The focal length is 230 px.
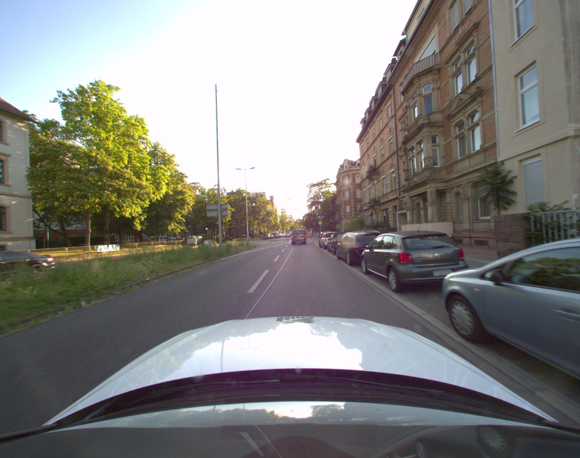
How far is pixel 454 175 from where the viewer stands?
13.9m

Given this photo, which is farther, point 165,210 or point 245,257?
point 165,210

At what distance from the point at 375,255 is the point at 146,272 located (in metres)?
7.66

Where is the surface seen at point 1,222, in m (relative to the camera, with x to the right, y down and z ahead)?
(-27.65, -0.64, 22.20)

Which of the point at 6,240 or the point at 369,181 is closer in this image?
the point at 6,240

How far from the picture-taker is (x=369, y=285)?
254 inches

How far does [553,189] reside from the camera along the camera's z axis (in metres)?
8.49

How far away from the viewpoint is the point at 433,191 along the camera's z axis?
49.1ft

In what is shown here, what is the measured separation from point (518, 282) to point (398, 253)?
2.85m

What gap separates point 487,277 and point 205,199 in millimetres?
48660

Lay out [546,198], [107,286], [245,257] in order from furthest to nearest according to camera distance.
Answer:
[245,257], [546,198], [107,286]

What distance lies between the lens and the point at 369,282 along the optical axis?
6.78 meters

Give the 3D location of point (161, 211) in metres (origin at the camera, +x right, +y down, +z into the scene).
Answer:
(-18.87, -2.49, 33.93)

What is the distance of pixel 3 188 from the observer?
2070 cm

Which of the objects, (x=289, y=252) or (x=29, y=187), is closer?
(x=289, y=252)

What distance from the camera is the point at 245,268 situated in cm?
1048

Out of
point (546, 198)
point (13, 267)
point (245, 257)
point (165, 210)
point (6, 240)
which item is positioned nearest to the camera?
point (13, 267)

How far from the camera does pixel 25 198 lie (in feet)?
72.9

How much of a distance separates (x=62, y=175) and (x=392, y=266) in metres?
26.3

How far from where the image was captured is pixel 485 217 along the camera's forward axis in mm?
12498

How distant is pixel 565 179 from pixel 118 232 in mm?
41462

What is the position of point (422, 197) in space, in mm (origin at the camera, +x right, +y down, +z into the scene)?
(10676, -2482, 18236)

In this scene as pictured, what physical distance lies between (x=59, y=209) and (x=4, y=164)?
17.2ft
